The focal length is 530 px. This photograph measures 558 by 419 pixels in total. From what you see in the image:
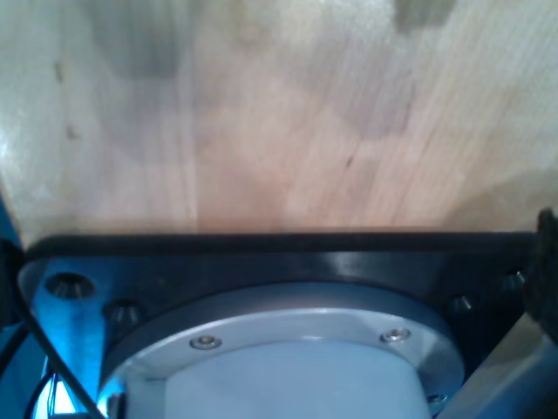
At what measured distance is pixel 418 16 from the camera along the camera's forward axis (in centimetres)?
9.8

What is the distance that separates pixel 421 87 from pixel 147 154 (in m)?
0.060

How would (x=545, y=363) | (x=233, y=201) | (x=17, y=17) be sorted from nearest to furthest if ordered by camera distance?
(x=17, y=17)
(x=233, y=201)
(x=545, y=363)

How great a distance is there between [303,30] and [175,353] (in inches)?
3.66

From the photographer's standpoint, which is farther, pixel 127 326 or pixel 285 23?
pixel 127 326

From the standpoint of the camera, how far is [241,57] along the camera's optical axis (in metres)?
0.100

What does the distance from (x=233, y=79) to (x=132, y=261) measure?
0.181 ft

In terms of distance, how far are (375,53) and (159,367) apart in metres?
0.103

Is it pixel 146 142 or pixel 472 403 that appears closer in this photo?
pixel 146 142

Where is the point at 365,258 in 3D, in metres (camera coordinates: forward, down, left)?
(0.143, 0.012, -0.024)

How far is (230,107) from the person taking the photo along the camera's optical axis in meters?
0.109

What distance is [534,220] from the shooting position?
0.488ft

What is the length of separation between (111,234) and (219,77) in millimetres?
54

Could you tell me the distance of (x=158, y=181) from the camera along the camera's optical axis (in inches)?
4.82

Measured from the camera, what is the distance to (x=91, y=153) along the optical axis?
0.114 m

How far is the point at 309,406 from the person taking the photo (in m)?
0.133

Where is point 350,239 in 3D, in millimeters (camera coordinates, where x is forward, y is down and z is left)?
(144, 7, -20)

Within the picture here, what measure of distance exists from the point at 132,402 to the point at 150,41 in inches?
3.97

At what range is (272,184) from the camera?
12.7 centimetres

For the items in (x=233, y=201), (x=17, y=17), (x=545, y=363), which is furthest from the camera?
(x=545, y=363)

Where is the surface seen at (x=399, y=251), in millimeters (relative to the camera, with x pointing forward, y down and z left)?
(142, 10, -33)

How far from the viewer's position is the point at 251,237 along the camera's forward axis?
140mm
